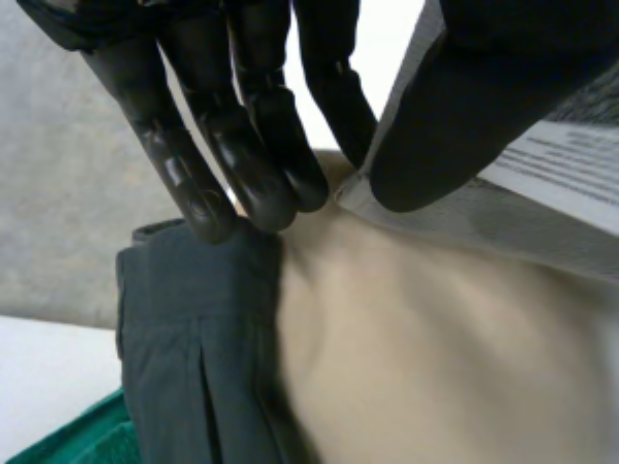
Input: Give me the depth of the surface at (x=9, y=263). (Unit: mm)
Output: 546
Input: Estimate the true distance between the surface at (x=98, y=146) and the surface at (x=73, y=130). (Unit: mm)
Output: 35
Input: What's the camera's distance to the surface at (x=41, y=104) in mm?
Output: 506
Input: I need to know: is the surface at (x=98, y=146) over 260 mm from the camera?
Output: yes
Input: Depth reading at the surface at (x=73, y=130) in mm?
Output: 530
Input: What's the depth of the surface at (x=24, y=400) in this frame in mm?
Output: 493
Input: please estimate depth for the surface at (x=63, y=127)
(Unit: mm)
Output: 523
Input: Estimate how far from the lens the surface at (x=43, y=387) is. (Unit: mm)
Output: 513
